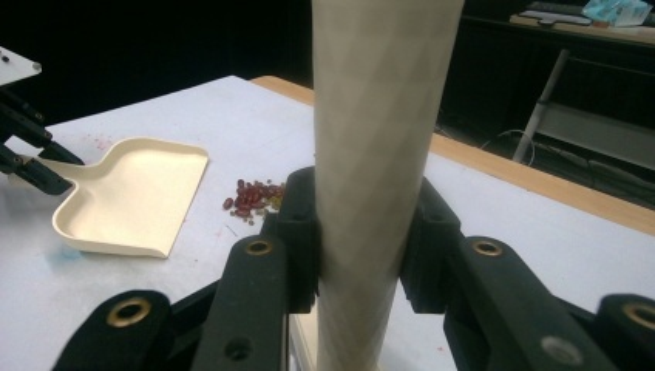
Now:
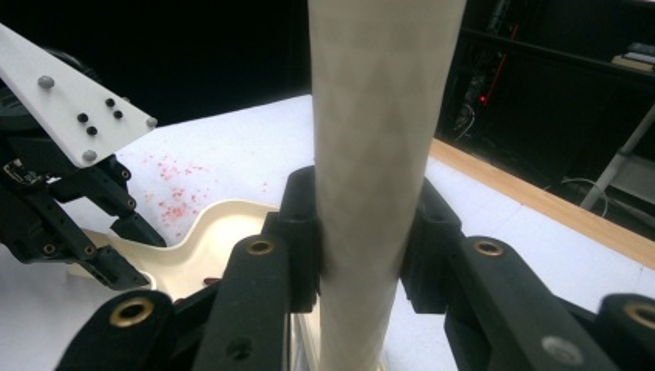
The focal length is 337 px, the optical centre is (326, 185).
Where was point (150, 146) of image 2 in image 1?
[88, 128]
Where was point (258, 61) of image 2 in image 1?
[201, 54]
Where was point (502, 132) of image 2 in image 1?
[445, 96]
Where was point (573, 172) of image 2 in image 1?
[507, 123]
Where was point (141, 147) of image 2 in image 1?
[80, 129]
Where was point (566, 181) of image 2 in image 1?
[501, 135]
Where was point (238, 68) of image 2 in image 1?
[182, 63]
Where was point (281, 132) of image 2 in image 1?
[202, 106]
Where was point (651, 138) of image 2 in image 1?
[561, 85]
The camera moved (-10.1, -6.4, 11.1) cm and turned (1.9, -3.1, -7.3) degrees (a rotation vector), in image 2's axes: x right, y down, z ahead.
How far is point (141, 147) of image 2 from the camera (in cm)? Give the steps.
Match in image 1: (80, 129)
Lens distortion: small
With the camera's turn undone = (80, 129) rotated by (-1.9, 3.1, 7.3) degrees = (116, 114)
Parallax in y = 114 - 147 = -33 px
Pixels from centre = 114 - 185 = -71 px
Depth = (focal length * move down - pixels from centre * move ahead) / parallax = (337 * (-6.4) - (-71) * 11.1) / (-33) = (-2156.8 - (-788.1)) / (-33) = -1368.7 / (-33) = 41.5 cm
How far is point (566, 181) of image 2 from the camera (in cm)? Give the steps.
Match in image 1: (501, 135)
Lens distortion: small
With the camera's turn undone = (501, 135) rotated by (-1.9, 3.1, 7.3) degrees = (529, 169)
Parallax in x = 529 - 566 = -37 px
Pixels from centre = 529 - 326 = 203 px
Depth = (focal length * move right - pixels from centre * move ahead) / parallax = (337 * (-10.1) - 203 * 11.1) / (-37) = (-3403.7 - 2253.3) / (-37) = -5657 / (-37) = 152.9 cm
